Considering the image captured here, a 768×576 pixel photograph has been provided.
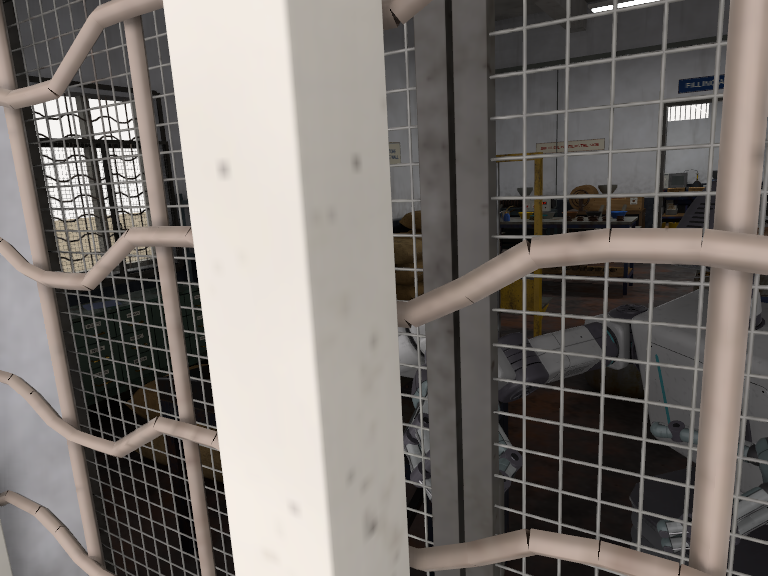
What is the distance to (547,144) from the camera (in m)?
9.089

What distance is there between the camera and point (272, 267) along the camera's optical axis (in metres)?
0.188

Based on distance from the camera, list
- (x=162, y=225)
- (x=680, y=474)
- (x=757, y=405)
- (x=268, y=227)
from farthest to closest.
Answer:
(x=680, y=474) > (x=757, y=405) > (x=162, y=225) > (x=268, y=227)

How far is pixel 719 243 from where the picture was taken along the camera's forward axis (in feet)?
0.573

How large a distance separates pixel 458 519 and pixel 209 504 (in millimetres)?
2434

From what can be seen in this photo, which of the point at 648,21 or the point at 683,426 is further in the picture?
the point at 648,21

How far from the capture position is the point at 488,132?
32.7 cm

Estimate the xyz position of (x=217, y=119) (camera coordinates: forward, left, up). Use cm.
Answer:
(18.7, 5.8, 5.9)

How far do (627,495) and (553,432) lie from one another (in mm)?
631

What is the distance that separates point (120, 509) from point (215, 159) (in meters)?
2.808

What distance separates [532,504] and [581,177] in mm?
7583

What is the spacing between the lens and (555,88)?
885.3cm

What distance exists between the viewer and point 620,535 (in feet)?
7.062

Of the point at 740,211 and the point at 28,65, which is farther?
the point at 28,65

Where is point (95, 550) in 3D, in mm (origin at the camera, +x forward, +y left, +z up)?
(466, 250, -227)

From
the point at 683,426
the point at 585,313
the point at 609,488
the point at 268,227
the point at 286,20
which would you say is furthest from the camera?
the point at 585,313

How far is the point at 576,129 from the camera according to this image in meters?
8.816

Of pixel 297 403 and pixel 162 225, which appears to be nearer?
pixel 297 403

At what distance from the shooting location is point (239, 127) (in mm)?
183

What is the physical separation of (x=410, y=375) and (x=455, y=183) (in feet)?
1.292

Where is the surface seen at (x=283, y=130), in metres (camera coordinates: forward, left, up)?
(0.173, 0.032, 0.051)

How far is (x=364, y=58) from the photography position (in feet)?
0.661

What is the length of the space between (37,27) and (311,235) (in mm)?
3926
